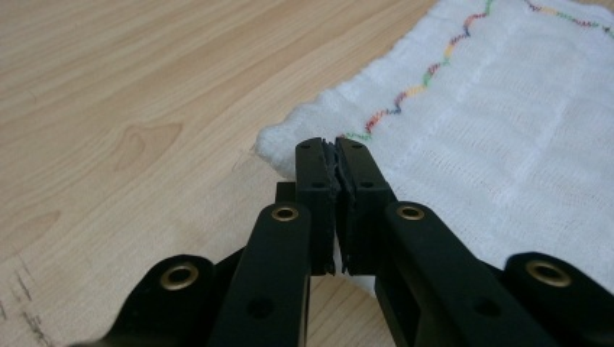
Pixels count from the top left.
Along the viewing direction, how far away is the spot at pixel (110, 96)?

The camera is 16.9cm from the spot at pixel (110, 96).

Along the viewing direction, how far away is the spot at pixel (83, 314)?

The camera is 12.1cm from the spot at pixel (83, 314).

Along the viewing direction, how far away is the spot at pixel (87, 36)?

The camera is 18.8cm from the spot at pixel (87, 36).

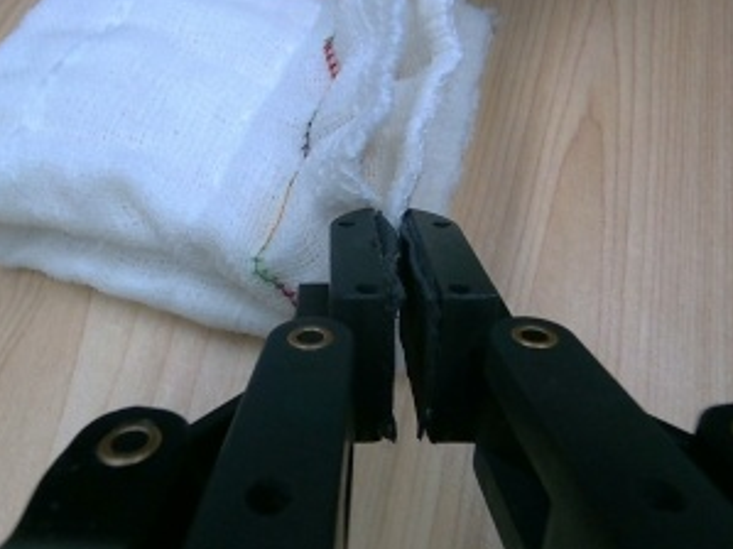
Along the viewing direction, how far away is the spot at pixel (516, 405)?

The camera is 6.7cm from the spot at pixel (516, 405).

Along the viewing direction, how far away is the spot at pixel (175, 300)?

The camera is 12.9cm from the spot at pixel (175, 300).

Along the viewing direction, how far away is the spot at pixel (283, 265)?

The camera is 10.6cm from the spot at pixel (283, 265).

